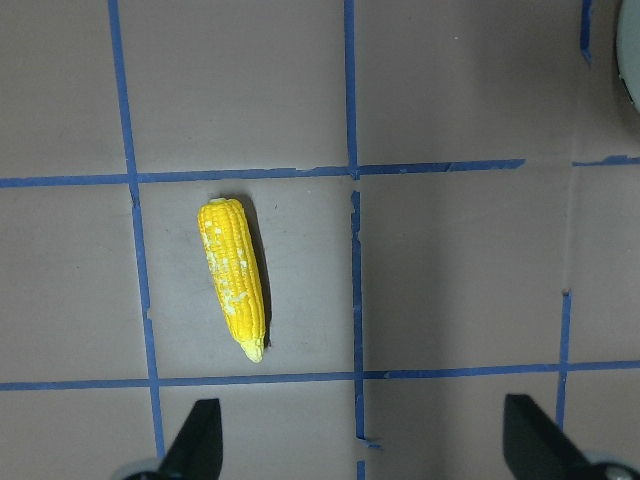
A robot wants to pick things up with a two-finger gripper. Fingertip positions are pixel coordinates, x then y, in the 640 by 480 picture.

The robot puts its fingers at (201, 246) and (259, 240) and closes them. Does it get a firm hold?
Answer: Yes

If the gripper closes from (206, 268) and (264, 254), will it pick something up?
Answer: Yes

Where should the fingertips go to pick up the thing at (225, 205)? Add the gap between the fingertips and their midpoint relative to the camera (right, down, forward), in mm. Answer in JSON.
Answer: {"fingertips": [[210, 286], [270, 275]], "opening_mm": 66, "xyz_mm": [-89, 42, 502]}

